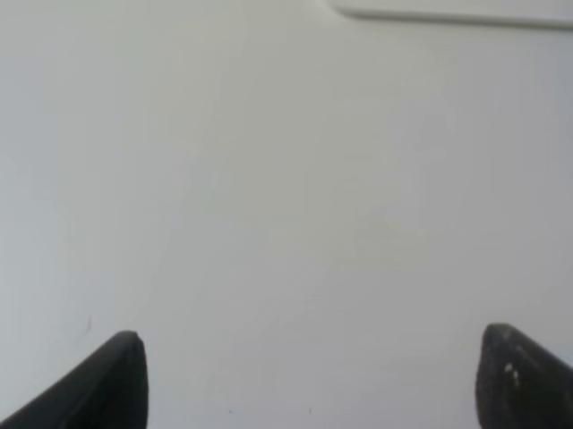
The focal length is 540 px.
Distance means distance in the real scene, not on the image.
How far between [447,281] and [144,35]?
0.970ft

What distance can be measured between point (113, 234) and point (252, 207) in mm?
95

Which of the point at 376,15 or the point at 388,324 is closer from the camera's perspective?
the point at 388,324

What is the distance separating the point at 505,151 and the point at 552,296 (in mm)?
118

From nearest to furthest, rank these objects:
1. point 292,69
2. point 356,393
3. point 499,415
point 499,415 → point 356,393 → point 292,69

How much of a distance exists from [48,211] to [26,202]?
16 mm

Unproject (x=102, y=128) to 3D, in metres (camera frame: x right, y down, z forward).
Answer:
(-0.131, -0.060, 0.392)

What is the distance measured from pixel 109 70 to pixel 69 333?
197mm

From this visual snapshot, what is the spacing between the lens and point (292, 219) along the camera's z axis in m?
0.385

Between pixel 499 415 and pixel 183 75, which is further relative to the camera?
pixel 183 75

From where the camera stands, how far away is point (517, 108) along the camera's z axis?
454mm

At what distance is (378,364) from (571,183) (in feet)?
0.719

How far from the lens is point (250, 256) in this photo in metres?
0.370

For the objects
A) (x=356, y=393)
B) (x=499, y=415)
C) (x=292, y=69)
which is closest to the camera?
(x=499, y=415)

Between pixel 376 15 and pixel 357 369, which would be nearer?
pixel 357 369

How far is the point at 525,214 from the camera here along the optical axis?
416 millimetres

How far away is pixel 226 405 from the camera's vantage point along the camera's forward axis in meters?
0.332

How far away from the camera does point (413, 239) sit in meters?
0.394

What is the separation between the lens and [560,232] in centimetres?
41.4

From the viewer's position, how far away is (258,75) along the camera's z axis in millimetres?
430

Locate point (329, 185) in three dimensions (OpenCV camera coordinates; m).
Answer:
(0.032, -0.019, 0.400)

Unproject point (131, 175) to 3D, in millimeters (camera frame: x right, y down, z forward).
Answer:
(-108, -25, 380)

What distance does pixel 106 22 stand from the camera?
428mm
